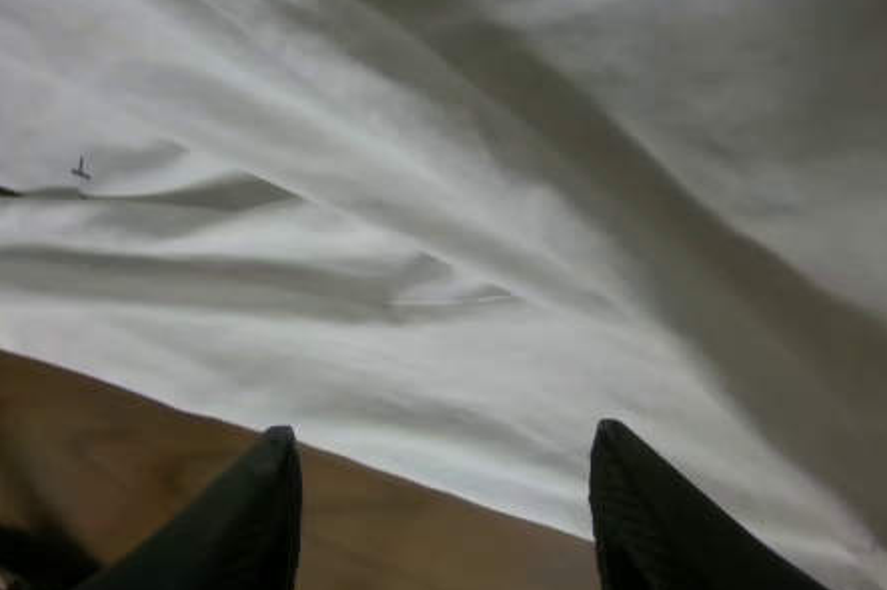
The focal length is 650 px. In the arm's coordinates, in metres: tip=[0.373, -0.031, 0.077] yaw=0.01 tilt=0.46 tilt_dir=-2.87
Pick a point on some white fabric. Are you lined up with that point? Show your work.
White fabric: pixel (551, 157)
Going straight down, the gripper lands at: (595, 211)
Offset right in the image ~ -0.012 m
Offset up in the image ~ 0.013 m
Image right, in the arm's axes = (cos(yaw), sin(yaw)) = (cos(0.01), sin(0.01)) = (1.000, 0.010)
Image up, in the arm's axes = (-sin(yaw), cos(yaw)) = (-0.010, 1.000)
Move = offset right * image right + offset up * image up = -0.012 * (1.000, 0.010) + 0.013 * (-0.010, 1.000) = (-0.012, 0.013) m
Goal = tip + move = (0.373, -0.031) + (-0.012, 0.013) = (0.361, -0.018) m
Length of the move = sqrt((-0.012)**2 + 0.013**2) = 0.018 m
Lined up (within 0.02 m)? 0.018 < 0.02, so yes
